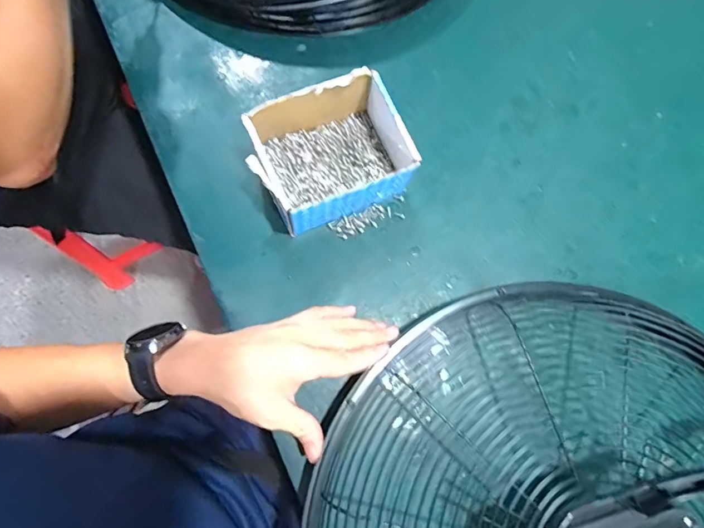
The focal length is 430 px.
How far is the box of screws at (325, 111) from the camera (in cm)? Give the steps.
Endpoints: (259, 179), (402, 120)
True size: about 15.0 cm
Size in the image = sqrt((402 - 259)^2 + (179 - 120)^2) = 155 px
Depth = focal length * true size / size in the image = 430 * 15.0 / 155 = 41.6 cm
